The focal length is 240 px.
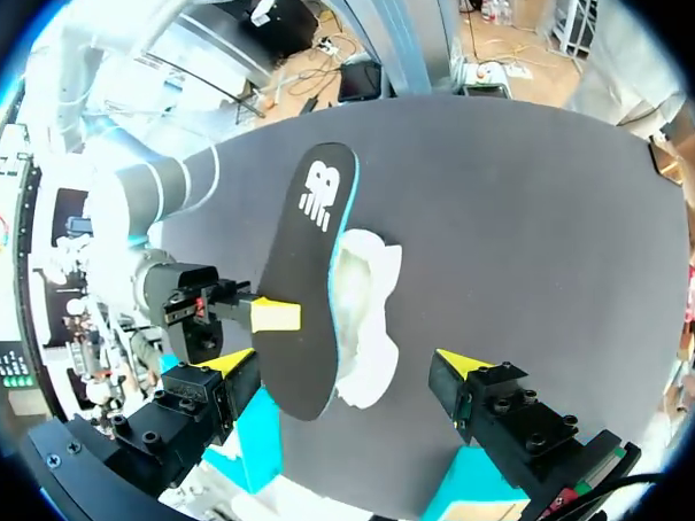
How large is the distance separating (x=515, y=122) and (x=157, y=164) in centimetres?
57.1

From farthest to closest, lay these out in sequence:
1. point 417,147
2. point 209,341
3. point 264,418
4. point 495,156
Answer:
point 264,418, point 417,147, point 495,156, point 209,341

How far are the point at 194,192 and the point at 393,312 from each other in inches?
26.96

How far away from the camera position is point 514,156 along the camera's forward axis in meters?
0.305

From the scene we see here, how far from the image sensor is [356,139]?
42.0 centimetres

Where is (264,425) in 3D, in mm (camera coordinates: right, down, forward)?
(-188, 375, 438)

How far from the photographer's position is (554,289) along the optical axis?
0.905ft

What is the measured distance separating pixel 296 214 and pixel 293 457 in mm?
623

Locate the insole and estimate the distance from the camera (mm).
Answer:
[308, 269], 191 mm

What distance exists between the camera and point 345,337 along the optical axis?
0.315 meters

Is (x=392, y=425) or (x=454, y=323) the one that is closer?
(x=454, y=323)

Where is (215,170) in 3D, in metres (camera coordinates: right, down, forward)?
(-0.383, -0.263, 0.598)

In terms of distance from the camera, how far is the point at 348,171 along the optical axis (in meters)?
0.186

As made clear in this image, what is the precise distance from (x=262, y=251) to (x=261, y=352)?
0.330 m

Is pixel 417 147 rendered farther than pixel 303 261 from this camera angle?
Yes

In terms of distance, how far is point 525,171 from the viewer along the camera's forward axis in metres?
0.297

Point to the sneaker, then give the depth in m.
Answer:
(365, 313), 0.303 m

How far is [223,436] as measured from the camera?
0.064 metres

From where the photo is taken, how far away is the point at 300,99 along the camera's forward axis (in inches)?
56.46
